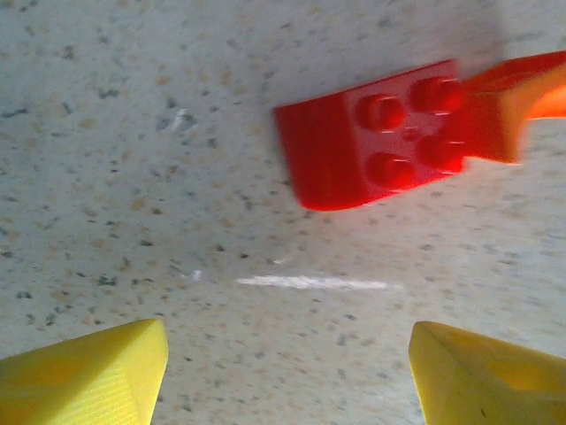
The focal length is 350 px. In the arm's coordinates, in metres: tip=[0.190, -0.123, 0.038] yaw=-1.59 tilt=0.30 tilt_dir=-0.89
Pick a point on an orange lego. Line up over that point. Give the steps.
Orange lego: pixel (523, 88)
Spot straight below the gripper: (269, 288)
Offset right in the picture ≈ 0.056 m
Offset up in the picture ≈ 0.064 m
Picture right, in the arm's axes = (cos(yaw), sin(yaw)) = (cos(-1.59), sin(-1.59)) = (-0.019, -1.000)
Picture up, in the arm's axes = (-sin(yaw), cos(yaw)) = (1.000, -0.019)
Move = offset right × picture right + offset up × picture up = 0.056 × (-0.019, -1.000) + 0.064 × (1.000, -0.019) = (0.063, -0.057) m
Target = tip + move = (0.190, -0.123) + (0.063, -0.057) = (0.253, -0.180) m
Length of the move = √(0.063² + (-0.057)²) = 0.085 m
Lined up before moving (within 0.02 m)? 0.085 ≥ 0.02, so no
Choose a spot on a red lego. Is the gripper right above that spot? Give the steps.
Red lego: pixel (370, 142)
Spot straight below the gripper: (269, 288)
Offset right in the picture ≈ 0.023 m
Offset up in the picture ≈ 0.051 m
Picture right, in the arm's axes = (cos(yaw), sin(yaw)) = (cos(-1.59), sin(-1.59)) = (-0.019, -1.000)
Picture up, in the arm's axes = (-sin(yaw), cos(yaw)) = (1.000, -0.019)
Move = offset right × picture right + offset up × picture up = 0.023 × (-0.019, -1.000) + 0.051 × (1.000, -0.019) = (0.051, -0.024) m
Target = tip + move = (0.190, -0.123) + (0.051, -0.024) = (0.241, -0.147) m
Length of the move = √(0.051² + (-0.024)²) = 0.056 m
Lined up (within 0.02 m)? 0.056 ≥ 0.02, so no
